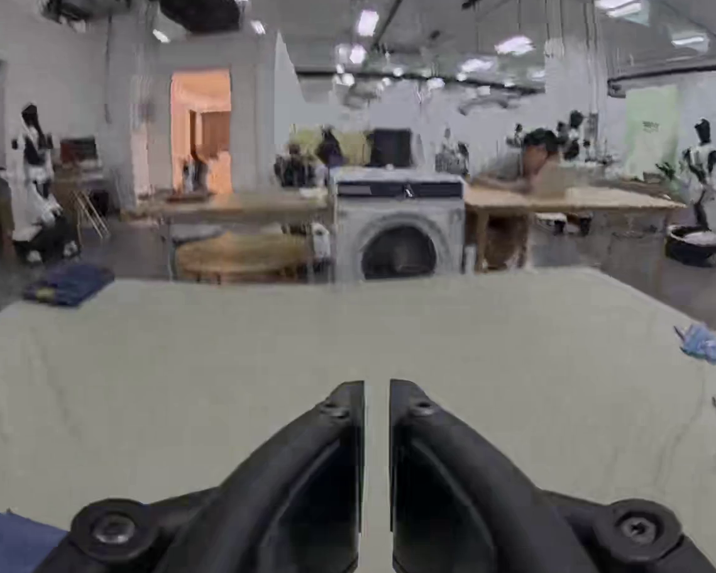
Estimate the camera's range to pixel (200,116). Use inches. Approximately 224.9 inches.
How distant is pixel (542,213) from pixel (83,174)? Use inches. Approximately 224.4 inches.
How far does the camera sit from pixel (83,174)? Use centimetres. Approximately 411.1 centimetres.
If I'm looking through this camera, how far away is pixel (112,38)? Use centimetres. Approximately 403.0 centimetres.
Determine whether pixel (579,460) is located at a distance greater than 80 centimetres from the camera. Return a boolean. False
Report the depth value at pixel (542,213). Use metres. Approximately 1.592 metres.
